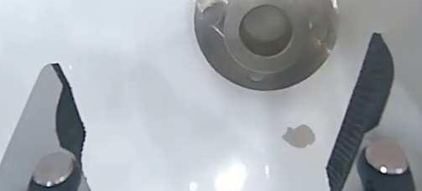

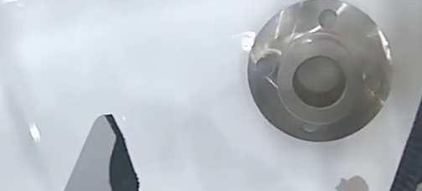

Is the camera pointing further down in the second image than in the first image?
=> no
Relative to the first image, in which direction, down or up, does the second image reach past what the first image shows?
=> up
